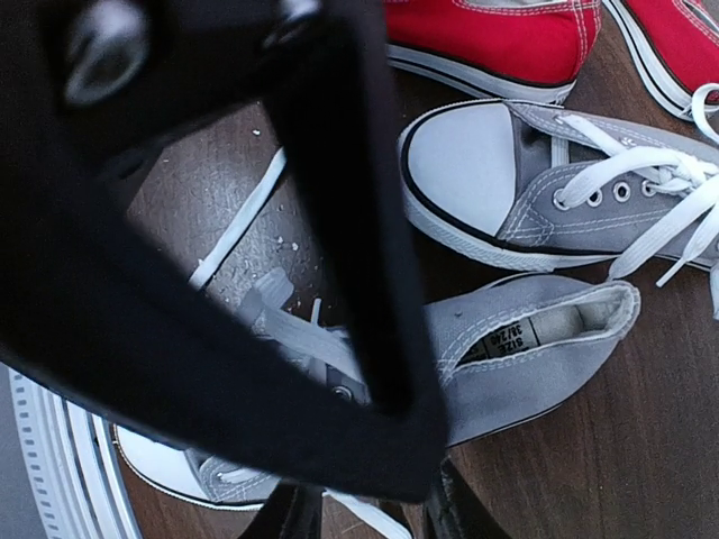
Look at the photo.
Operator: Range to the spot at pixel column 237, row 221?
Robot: 21.5 centimeters
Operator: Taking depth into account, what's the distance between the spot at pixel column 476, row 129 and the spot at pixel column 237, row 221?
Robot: 14.1 centimeters
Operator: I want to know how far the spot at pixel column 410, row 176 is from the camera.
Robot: 16.3 centimeters
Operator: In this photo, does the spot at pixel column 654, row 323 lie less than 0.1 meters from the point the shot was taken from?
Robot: no
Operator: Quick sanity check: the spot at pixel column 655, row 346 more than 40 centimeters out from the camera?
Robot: no
